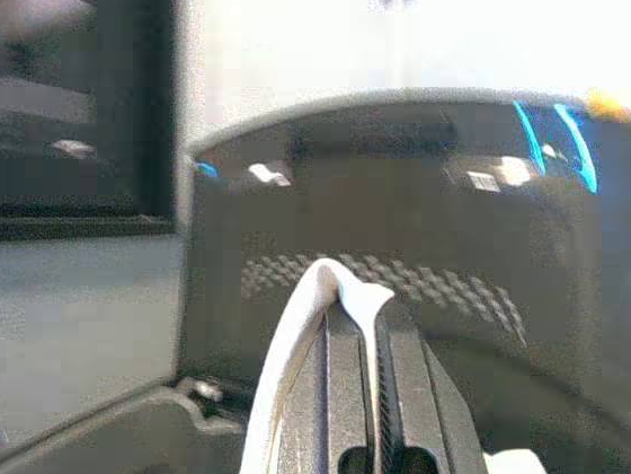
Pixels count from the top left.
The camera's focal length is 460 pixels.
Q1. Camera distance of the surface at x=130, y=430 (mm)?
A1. 423 millimetres

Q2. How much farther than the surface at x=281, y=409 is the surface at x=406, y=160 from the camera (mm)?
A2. 296 millimetres

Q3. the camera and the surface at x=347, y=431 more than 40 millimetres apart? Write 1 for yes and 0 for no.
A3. 1

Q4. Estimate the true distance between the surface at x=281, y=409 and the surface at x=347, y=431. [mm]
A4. 18 millimetres

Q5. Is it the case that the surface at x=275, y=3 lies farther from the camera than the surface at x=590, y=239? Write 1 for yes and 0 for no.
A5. 1

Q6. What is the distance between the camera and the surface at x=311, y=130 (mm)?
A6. 421 millimetres

